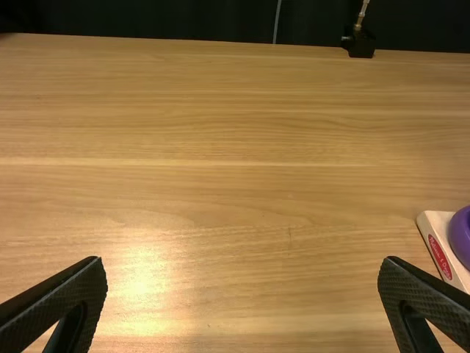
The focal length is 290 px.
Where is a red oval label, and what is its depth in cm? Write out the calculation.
Pixel: (439, 257)
Opposite edges: (428, 234), (450, 279)
Apparent span = sqrt((450 - 428)^2 + (279 - 234)^2) = 50 px
Physical span: about 3.8 cm
Distance = focal length * physical span / apparent span = 290 * 3.8 / 50 = 22.0 cm
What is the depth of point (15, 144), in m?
0.312
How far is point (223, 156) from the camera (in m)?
0.318
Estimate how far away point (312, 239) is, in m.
0.247
